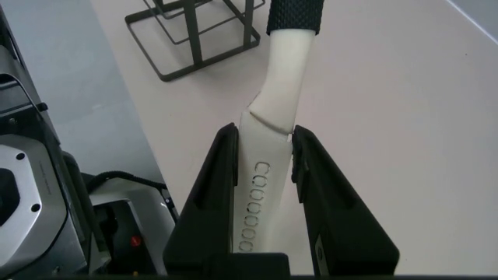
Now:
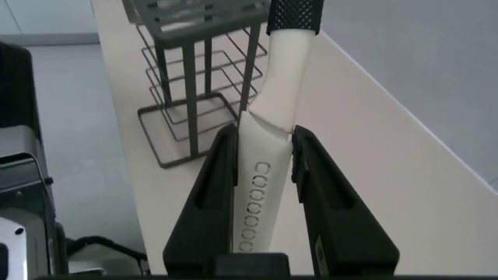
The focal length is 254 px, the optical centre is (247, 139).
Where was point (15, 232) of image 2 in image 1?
[17, 158]
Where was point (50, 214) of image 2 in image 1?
[52, 140]
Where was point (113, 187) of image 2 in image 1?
[123, 125]
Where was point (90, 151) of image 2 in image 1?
[93, 91]
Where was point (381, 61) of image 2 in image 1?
out of view
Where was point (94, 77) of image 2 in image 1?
[80, 10]
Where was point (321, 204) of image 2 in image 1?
on the gripper
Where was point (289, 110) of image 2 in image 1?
moved
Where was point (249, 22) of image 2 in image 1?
out of view
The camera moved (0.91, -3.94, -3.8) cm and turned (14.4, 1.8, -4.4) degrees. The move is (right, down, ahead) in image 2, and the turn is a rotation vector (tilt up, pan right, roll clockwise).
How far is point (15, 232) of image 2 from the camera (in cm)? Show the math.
In image 1: (17, 158)
Lens distortion: small
Corrected for the turn = (17, 158) rotated by (-14.4, -1.8, 4.4) degrees = (-12, 207)
Disparity in x = -12 − 15 = -27 px
Pixels from centre = -12 − 247 = -259 px
Depth = (focal length × move right − pixels from centre × move ahead) / disparity = (254 × 0.91 − (-259) × (-3.8)) / (-27) = (231.14 − 984.2) / (-27) = -753.06 / (-27) = 27.9 cm
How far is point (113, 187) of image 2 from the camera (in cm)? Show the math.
In image 1: (123, 125)
Lens distortion: small
Corrected for the turn = (123, 125) rotated by (-14.4, -1.8, 4.4) degrees = (110, 180)
Disparity in y = 180 − 187 = -7 px, too small to triangulate
Estimated depth ≈ 107.5 cm
